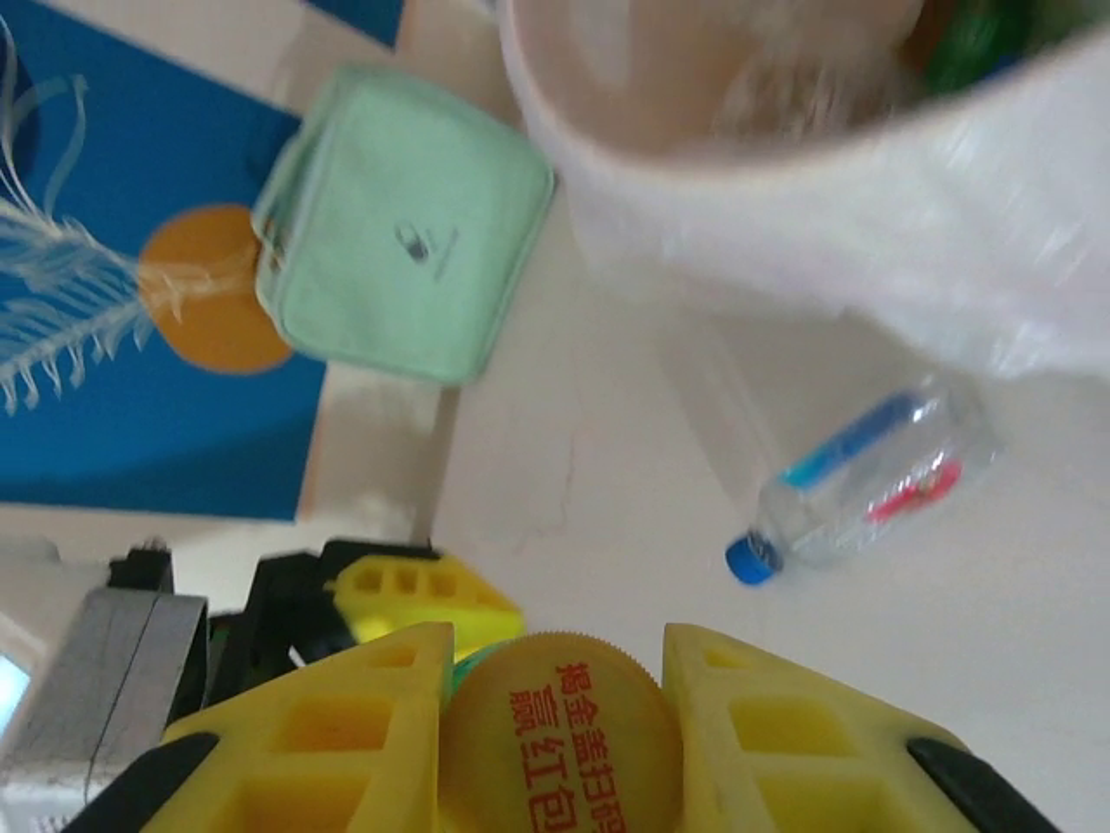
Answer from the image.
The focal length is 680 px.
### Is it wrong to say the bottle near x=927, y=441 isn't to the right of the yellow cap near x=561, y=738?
Yes.

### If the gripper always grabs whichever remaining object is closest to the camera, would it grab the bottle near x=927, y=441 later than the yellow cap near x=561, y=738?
Yes.

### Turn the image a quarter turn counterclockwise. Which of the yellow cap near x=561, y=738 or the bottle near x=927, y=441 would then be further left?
The bottle.

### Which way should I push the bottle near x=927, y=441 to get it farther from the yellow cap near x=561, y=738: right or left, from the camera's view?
Right.

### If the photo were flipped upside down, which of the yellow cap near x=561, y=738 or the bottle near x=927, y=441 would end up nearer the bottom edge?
The bottle.

